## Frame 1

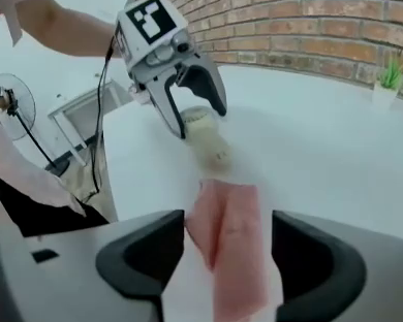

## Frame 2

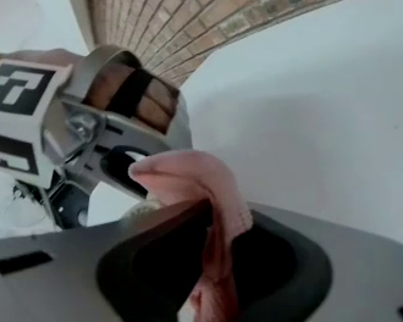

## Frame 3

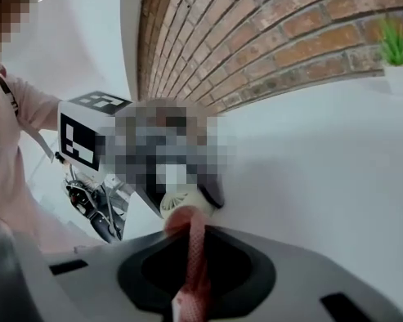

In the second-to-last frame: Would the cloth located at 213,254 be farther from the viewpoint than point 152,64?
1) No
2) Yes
1) No
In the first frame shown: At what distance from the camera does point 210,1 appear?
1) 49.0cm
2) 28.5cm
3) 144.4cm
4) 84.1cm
1) 49.0cm
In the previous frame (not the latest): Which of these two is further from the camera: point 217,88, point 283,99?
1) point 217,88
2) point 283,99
1) point 217,88
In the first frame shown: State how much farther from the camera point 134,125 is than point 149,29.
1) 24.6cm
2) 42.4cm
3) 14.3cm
1) 24.6cm
